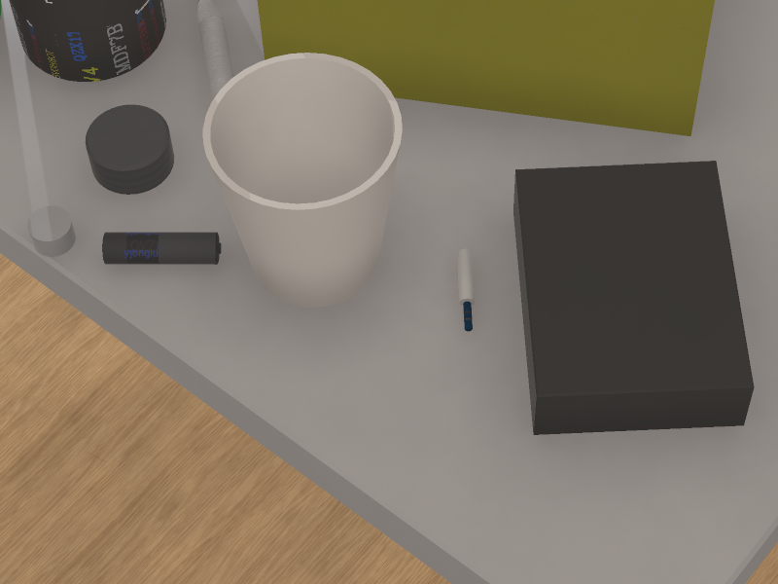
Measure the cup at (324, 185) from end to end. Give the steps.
Actual size ≈ 10.7 cm
Edge pixels: (272, 57), (365, 284)
Apparent size = √((365 - 272)² + (284 - 57)²) = 245 px
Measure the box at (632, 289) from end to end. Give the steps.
Actual size ≈ 11.8 cm
Edge pixels: (621, 165), (645, 429)
Apparent size = √((645 - 621)² + (429 - 165)²) = 265 px
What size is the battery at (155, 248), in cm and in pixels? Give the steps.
Actual size ≈ 5.2 cm
Edge pixels: (102, 248), (221, 248)
Apparent size = 221 - 102 = 119 px
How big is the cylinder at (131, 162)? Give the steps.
Actual size ≈ 4.1 cm
Edge pixels: (121, 106), (138, 193)
Apparent size = √((138 - 121)² + (193 - 106)²) = 89 px
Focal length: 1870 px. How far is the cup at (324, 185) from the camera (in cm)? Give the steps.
Distance from the camera = focal length × actual size / apparent size = 1870 × 10.7 / 245 = 81.7 cm
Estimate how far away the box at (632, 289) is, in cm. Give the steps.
Distance from the camera = focal length × actual size / apparent size = 1870 × 11.8 / 265 = 83.3 cm
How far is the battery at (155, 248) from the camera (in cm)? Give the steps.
Distance from the camera = focal length × actual size / apparent size = 1870 × 5.2 / 119 = 81.7 cm
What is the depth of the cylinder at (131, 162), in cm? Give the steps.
Distance from the camera = focal length × actual size / apparent size = 1870 × 4.1 / 89 = 86.1 cm
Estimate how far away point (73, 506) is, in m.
1.591
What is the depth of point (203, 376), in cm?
79.9
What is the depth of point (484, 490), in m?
0.763
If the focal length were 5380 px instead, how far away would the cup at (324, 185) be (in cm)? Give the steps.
Distance from the camera = focal length × actual size / apparent size = 5380 × 10.7 / 245 = 235.0 cm
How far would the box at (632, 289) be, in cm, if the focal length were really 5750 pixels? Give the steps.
Distance from the camera = focal length × actual size / apparent size = 5750 × 11.8 / 265 = 256.0 cm
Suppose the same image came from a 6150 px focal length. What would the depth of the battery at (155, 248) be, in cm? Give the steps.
Distance from the camera = focal length × actual size / apparent size = 6150 × 5.2 / 119 = 268.7 cm
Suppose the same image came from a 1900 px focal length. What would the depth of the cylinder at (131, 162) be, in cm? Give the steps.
Distance from the camera = focal length × actual size / apparent size = 1900 × 4.1 / 89 = 87.5 cm
